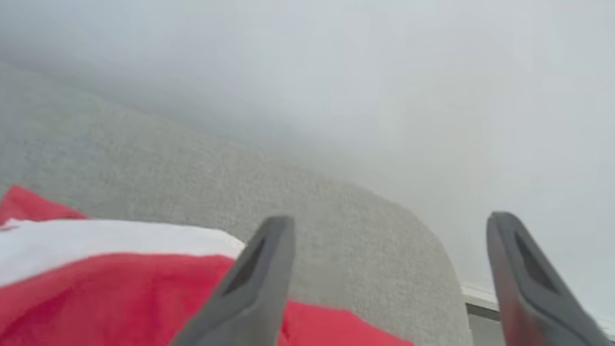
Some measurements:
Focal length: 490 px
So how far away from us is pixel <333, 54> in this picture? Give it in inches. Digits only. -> 16.3
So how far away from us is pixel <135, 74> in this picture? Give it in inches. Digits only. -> 18.0
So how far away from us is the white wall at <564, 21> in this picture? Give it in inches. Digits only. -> 14.3
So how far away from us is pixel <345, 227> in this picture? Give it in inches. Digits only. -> 12.7
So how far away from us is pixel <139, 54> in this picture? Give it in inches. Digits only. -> 17.3
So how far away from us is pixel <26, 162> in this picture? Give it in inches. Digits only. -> 9.6
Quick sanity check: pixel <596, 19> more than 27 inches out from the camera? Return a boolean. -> false
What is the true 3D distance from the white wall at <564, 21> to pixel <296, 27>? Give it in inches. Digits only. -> 8.3
